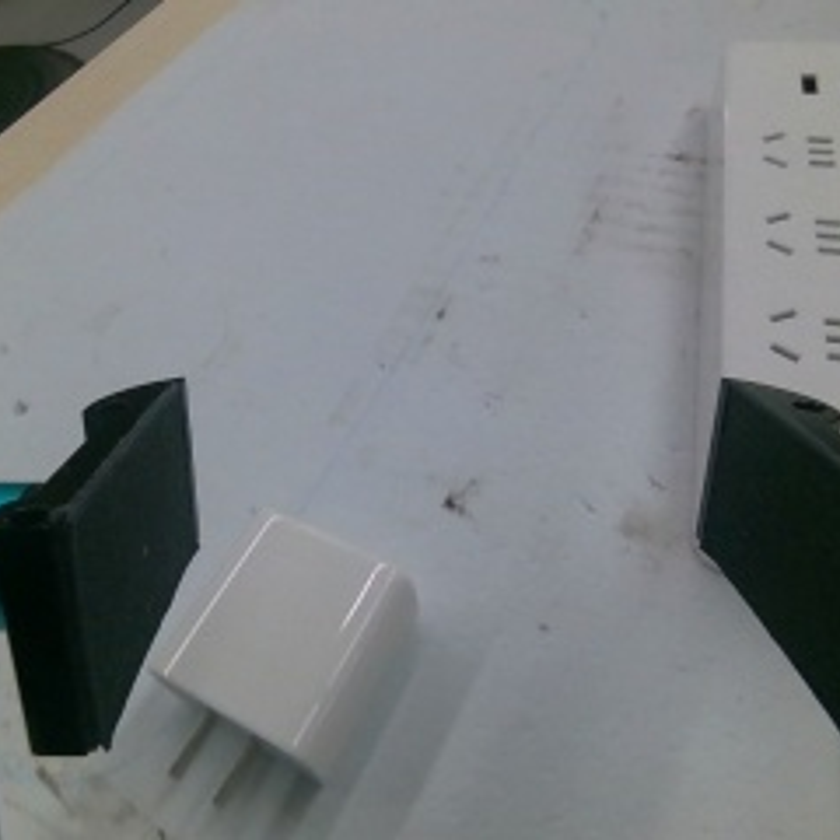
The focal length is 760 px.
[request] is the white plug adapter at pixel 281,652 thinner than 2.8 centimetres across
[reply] no
